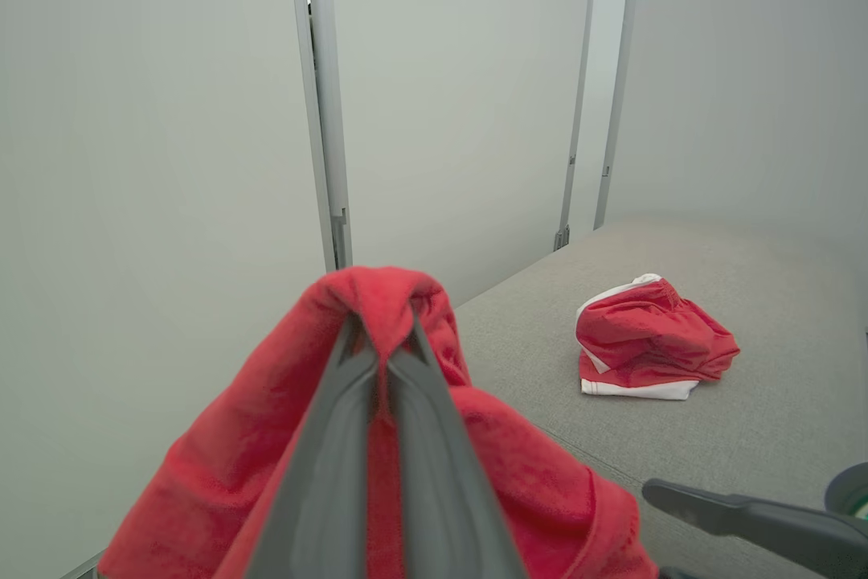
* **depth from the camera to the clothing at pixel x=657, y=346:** 45.7 cm
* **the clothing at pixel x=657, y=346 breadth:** 18.4 cm
